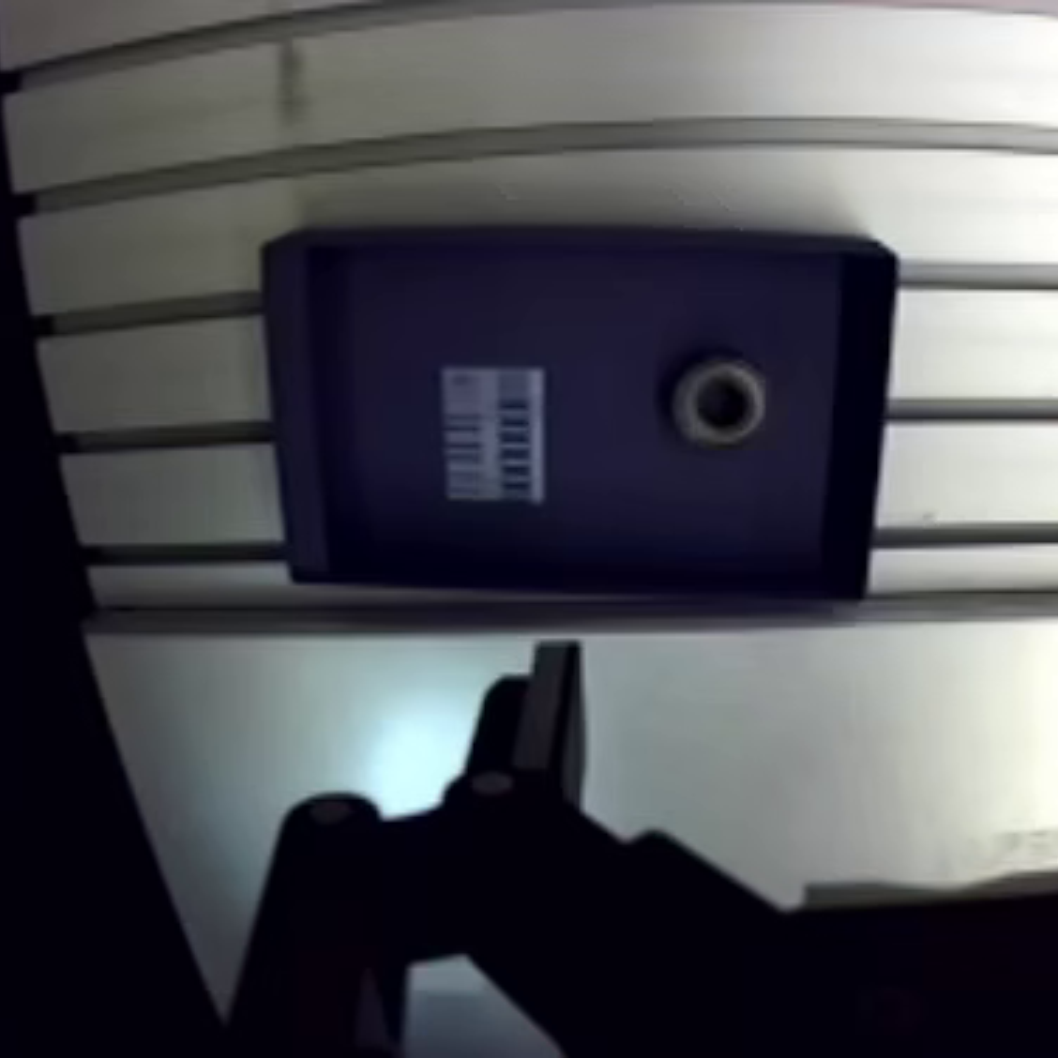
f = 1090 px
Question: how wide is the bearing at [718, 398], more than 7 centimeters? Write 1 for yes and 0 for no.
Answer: 0

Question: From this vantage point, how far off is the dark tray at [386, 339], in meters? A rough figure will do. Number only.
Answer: 0.37

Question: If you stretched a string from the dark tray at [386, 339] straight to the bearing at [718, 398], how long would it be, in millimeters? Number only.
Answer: 119

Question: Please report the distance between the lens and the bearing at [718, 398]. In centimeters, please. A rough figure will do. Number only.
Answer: 38

